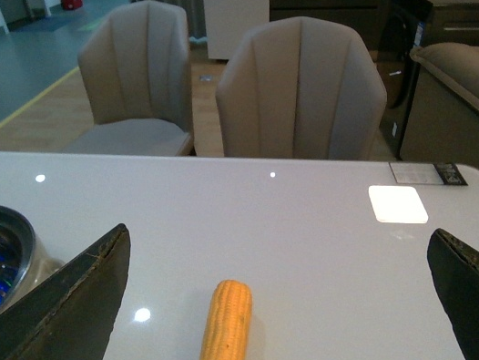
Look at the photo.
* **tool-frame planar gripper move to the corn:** Left: 1.3 inches, down: 11.3 inches.
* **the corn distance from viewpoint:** 15.6 inches.
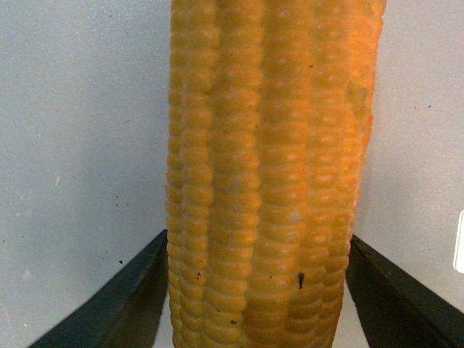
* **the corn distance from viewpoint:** 2.2 inches.
